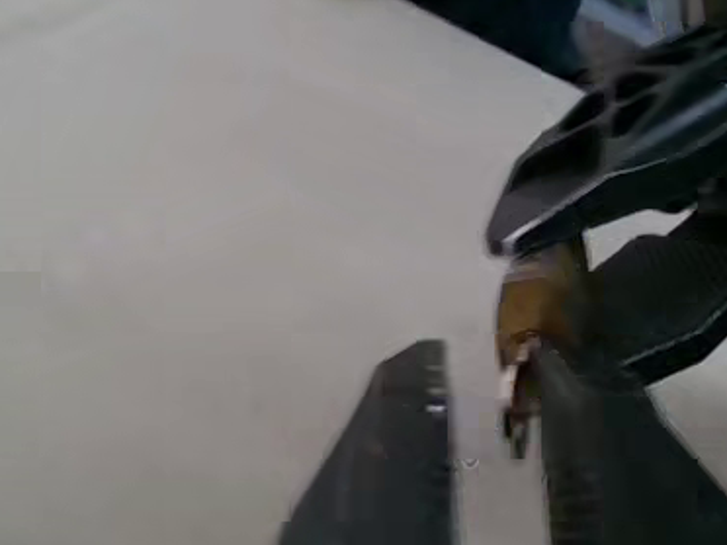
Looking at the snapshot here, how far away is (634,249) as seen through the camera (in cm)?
16.4

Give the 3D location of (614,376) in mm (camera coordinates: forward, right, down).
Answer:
(80, 27, 11)

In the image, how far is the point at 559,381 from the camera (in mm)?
81

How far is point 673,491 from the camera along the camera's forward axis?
6.5 centimetres

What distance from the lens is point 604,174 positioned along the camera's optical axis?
103mm

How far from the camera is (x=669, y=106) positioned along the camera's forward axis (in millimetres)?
113

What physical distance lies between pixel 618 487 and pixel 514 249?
0.042 m

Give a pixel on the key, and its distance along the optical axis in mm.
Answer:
[518,401], 100 mm

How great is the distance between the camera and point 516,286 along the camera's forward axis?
0.102 meters

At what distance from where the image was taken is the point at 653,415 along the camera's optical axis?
7.4 centimetres

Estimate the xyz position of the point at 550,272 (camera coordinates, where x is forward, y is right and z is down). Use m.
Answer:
(0.100, 0.025, 0.000)

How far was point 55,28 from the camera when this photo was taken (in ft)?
1.167
